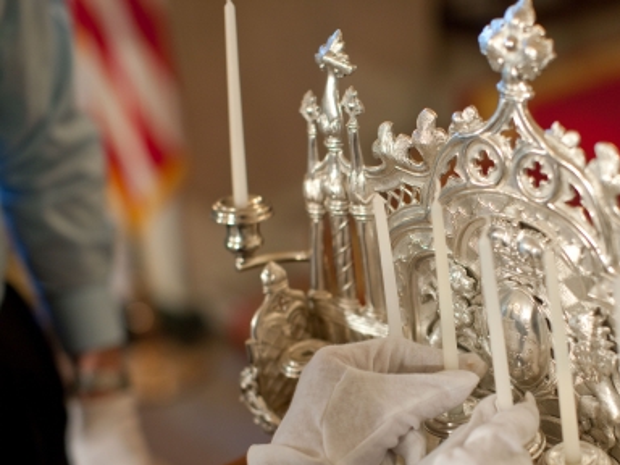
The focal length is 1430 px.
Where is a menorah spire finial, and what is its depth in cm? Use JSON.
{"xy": [333, 73], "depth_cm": 95.9}
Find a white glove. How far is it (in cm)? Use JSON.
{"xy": [351, 430], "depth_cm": 89.3}
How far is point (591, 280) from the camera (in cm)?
86.8
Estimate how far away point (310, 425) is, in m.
0.894
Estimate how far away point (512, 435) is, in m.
0.830
